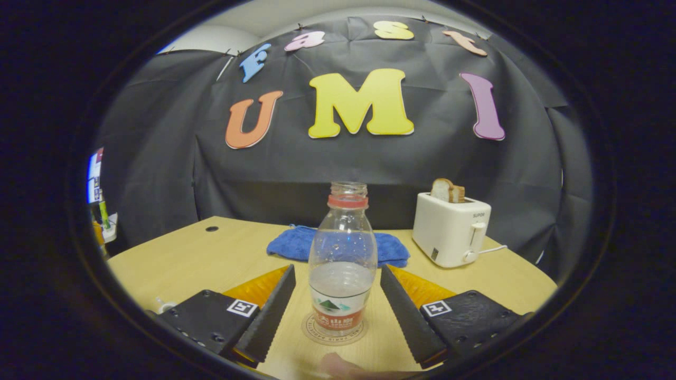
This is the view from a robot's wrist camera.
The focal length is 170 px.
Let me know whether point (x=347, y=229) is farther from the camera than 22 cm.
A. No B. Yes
A.

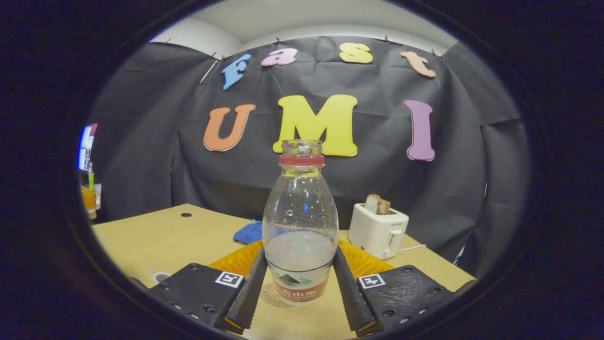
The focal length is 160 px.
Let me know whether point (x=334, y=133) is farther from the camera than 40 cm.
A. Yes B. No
A.

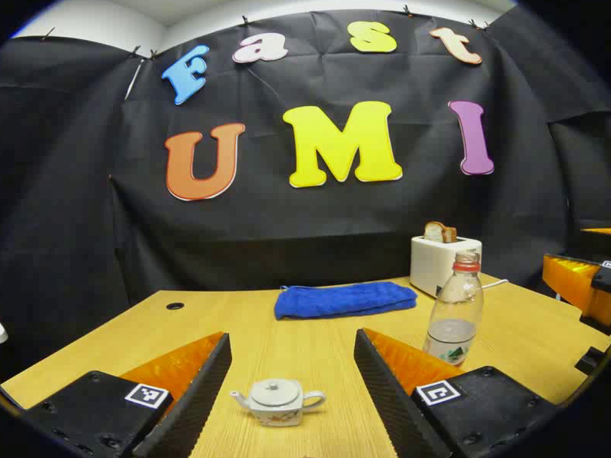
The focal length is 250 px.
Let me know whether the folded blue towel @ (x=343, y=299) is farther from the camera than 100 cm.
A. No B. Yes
A.

